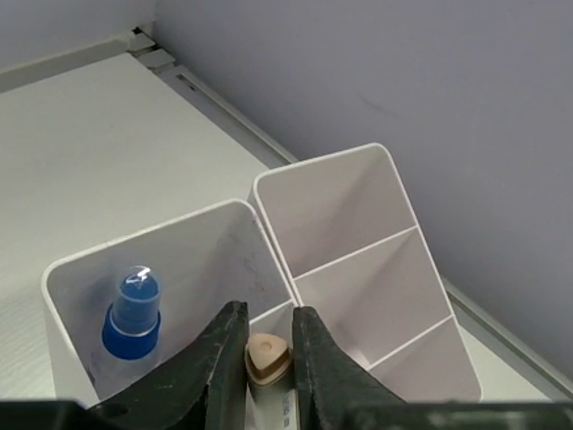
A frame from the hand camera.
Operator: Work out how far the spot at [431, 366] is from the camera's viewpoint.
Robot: 301 millimetres
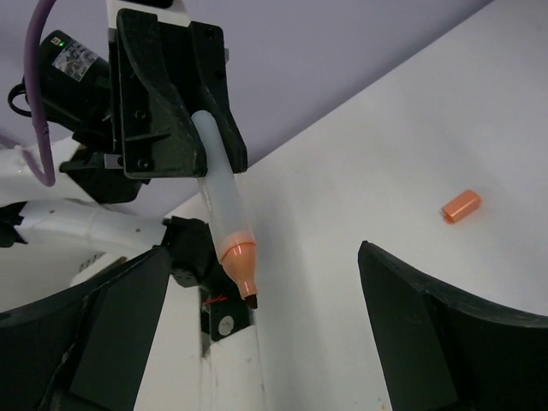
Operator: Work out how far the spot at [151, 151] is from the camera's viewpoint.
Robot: 203 millimetres
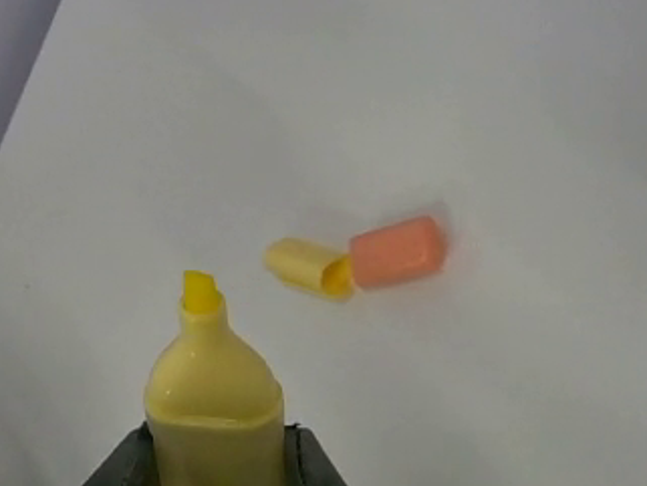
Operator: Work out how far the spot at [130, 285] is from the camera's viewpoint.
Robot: 473 millimetres
